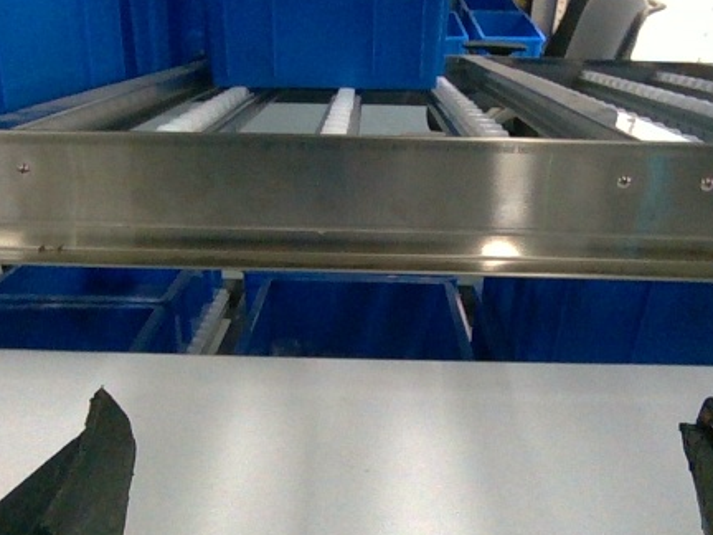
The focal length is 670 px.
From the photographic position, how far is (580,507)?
40.9cm

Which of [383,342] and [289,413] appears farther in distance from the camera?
[383,342]

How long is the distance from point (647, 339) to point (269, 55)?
63.2cm

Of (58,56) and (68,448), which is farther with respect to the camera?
(58,56)

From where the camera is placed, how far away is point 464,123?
0.710 metres

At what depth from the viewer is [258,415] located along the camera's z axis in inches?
18.91

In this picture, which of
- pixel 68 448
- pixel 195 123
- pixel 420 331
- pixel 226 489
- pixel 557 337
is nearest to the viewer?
pixel 68 448

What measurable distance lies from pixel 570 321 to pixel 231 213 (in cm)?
52.0

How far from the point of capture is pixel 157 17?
93.0 centimetres

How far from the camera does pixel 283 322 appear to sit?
4.085 ft

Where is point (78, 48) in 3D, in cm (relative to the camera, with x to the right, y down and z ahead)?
(-31.0, -24.5, 74.1)

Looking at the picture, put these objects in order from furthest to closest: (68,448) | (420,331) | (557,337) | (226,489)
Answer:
(420,331) → (557,337) → (226,489) → (68,448)

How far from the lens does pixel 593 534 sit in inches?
15.46

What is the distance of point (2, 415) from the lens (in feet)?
1.563

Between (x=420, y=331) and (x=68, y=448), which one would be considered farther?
(x=420, y=331)

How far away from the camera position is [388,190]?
467 mm

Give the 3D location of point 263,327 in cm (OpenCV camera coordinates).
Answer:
(-16.0, 10.3, 113.9)

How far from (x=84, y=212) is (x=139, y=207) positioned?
0.131 feet

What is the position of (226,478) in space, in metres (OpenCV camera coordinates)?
(-0.084, 0.136, 0.426)

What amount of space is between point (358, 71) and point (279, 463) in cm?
64.3

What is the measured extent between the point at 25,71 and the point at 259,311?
578mm

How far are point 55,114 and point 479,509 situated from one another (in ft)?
1.604

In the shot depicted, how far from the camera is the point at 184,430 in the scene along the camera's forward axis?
1.525 feet
